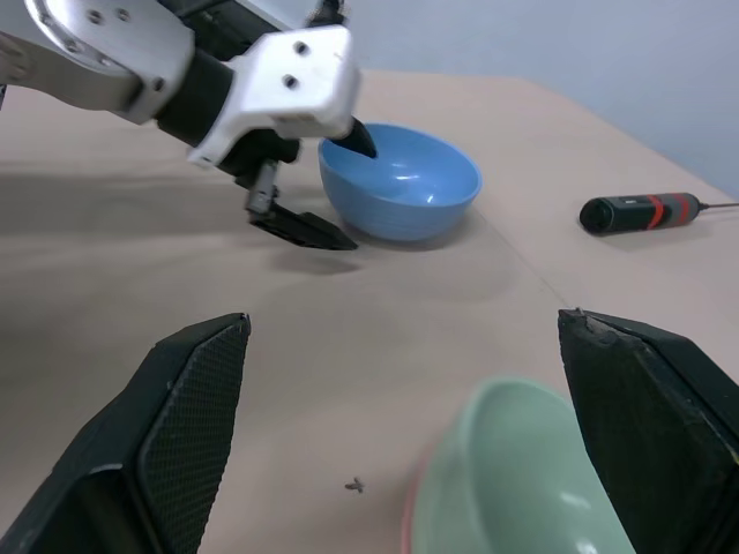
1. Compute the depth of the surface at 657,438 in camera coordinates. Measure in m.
Close to 0.066 m.
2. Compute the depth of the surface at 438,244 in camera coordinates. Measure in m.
Close to 0.374 m.
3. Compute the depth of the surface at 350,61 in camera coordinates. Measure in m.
Close to 0.212 m.
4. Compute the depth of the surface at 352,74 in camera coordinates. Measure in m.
Close to 0.215 m.
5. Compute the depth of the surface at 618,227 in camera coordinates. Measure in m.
Close to 0.428 m.
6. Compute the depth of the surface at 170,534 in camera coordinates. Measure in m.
Close to 0.062 m.
